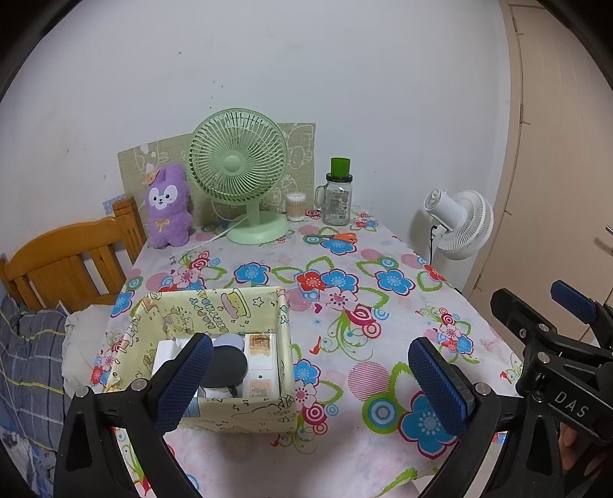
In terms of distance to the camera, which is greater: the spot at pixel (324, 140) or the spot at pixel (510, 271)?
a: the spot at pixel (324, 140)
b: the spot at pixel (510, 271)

b

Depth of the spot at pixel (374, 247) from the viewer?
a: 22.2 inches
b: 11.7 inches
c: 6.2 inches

a

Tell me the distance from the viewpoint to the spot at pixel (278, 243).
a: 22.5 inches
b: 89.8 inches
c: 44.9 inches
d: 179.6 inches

a

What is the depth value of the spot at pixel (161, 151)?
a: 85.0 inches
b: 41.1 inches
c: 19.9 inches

c

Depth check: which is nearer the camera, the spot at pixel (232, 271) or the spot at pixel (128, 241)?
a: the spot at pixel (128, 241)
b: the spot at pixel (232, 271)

b

